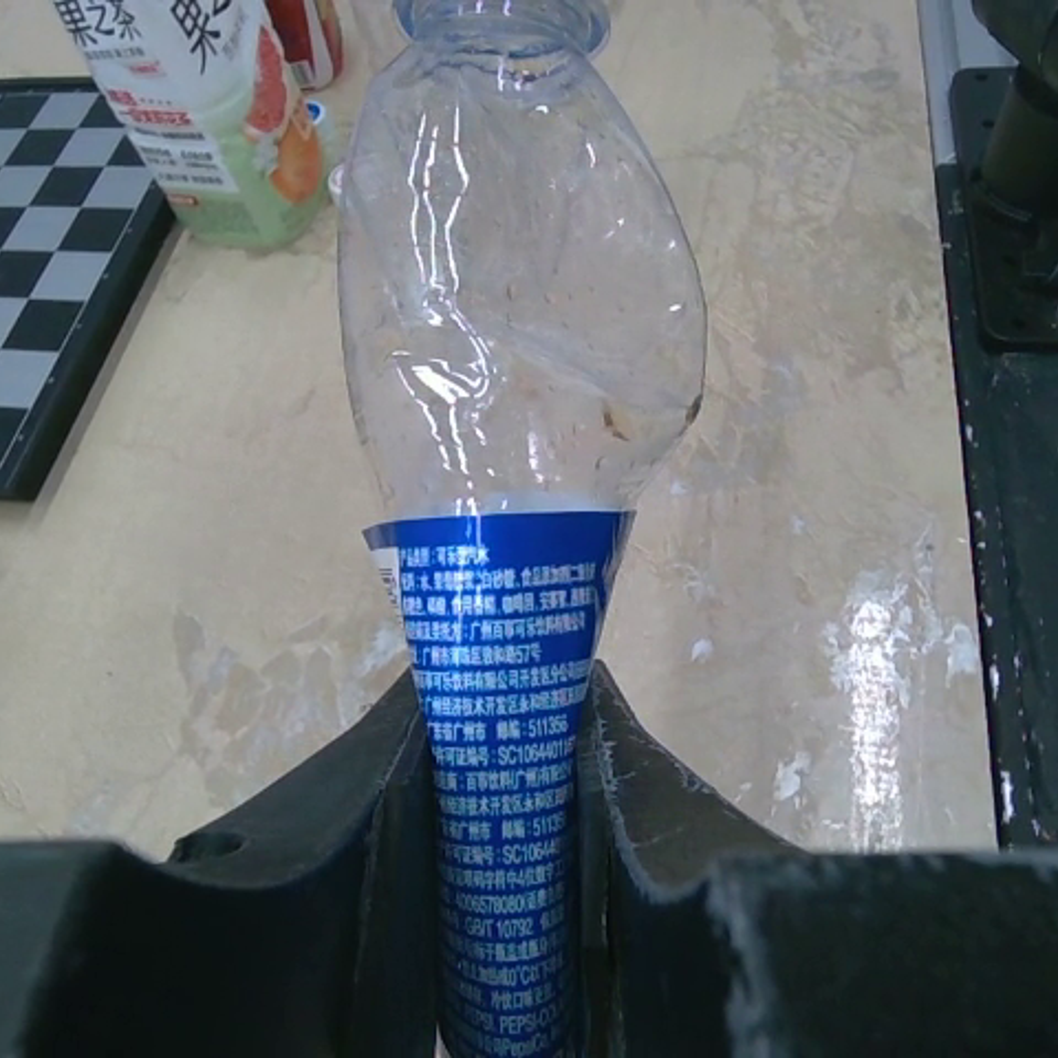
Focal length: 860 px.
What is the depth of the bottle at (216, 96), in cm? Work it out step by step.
Physical span ~ 8.7 cm
Edges: (133, 142), (284, 60)
Apparent span = sqrt((284 - 133)**2 + (142 - 60)**2) = 172 px
Distance from the camera = focal length * physical span / apparent span = 860 * 8.7 / 172 = 43.5 cm
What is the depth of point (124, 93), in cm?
40.4
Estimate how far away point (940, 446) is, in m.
0.38
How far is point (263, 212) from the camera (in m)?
0.46
